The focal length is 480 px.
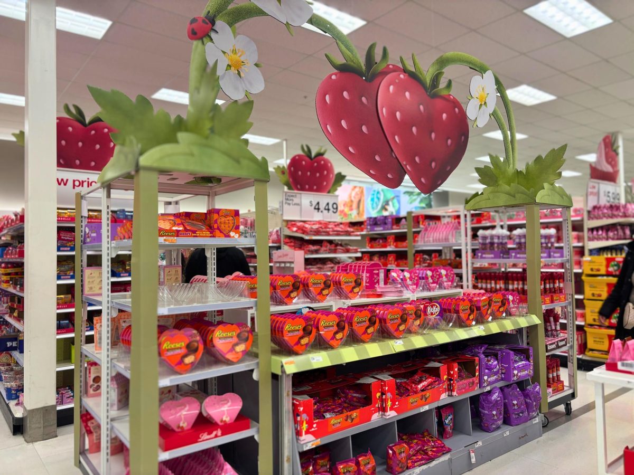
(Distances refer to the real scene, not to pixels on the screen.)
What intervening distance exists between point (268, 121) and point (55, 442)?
20.4ft

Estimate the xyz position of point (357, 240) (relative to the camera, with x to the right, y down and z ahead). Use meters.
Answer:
(0.81, 0.06, 9.64)

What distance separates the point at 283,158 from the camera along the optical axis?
37.7 feet

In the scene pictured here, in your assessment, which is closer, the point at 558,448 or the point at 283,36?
the point at 558,448

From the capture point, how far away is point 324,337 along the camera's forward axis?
283cm

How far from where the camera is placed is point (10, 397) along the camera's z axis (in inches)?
185

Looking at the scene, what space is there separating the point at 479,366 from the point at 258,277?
1.98 m

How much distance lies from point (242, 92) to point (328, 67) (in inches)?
129

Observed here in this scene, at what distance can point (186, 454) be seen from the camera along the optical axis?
2.61m

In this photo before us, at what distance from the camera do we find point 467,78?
6.90 meters

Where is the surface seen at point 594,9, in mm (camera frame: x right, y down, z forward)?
(2903, -2388, 5047)

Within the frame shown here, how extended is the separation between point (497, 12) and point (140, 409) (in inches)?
195

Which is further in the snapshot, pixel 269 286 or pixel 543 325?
pixel 543 325

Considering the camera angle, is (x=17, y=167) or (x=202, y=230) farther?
(x=17, y=167)

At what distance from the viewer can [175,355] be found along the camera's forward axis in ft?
7.59

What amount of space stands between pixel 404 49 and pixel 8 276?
5359 mm

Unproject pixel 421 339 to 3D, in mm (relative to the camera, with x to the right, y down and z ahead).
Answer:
(696, 679, 3215)

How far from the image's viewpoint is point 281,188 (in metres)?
13.1

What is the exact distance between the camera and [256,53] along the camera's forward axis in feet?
11.0

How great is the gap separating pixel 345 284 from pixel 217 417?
1426 millimetres

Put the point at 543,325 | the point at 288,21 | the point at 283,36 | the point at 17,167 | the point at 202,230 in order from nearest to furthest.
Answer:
the point at 202,230 → the point at 288,21 → the point at 543,325 → the point at 283,36 → the point at 17,167

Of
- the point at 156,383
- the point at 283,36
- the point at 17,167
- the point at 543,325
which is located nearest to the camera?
the point at 156,383

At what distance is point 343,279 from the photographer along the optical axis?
354cm
